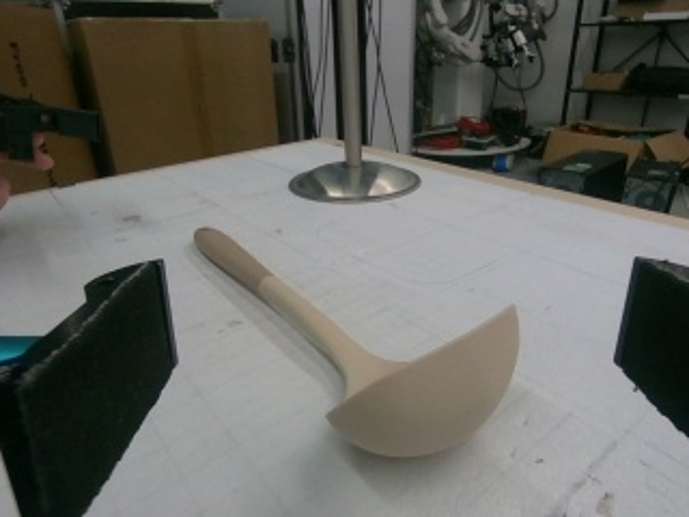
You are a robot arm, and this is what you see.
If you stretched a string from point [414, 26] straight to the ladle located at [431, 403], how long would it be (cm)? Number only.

300

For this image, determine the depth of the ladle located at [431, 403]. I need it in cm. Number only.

16

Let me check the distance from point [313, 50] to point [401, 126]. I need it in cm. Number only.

116

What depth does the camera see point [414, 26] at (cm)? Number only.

277

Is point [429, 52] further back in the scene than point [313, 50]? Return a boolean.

True

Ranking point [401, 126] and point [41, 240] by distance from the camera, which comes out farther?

point [401, 126]

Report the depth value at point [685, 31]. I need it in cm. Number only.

261

